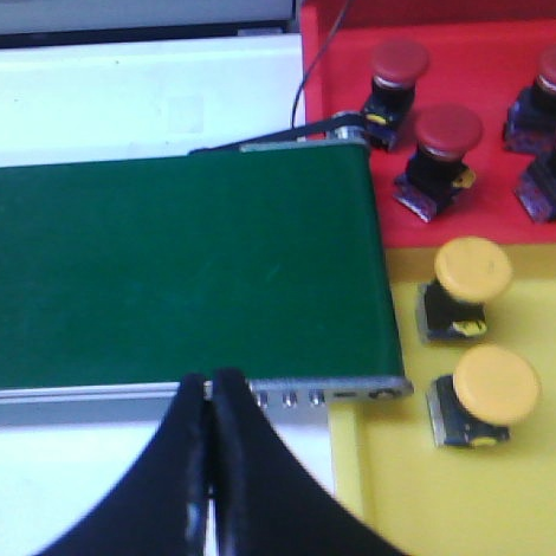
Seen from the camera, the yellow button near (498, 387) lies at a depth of 26.7 cm.
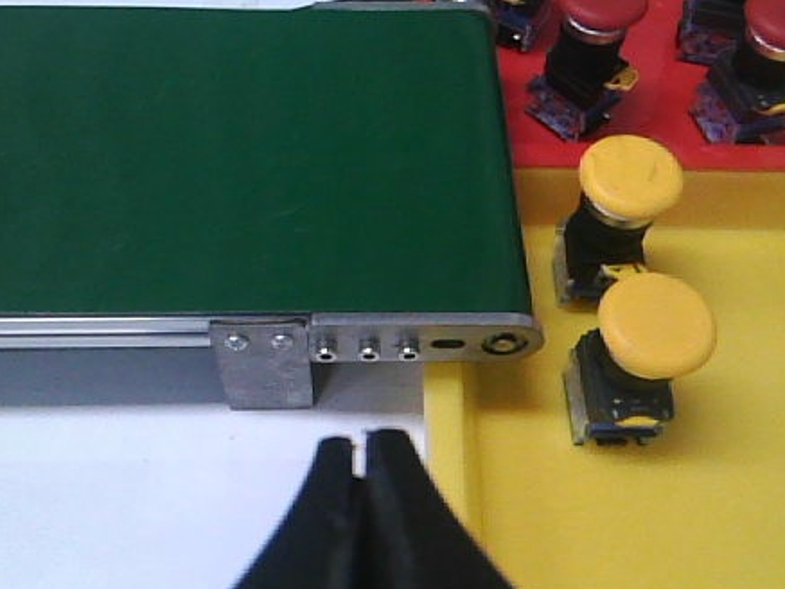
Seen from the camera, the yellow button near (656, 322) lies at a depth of 28.8 cm.
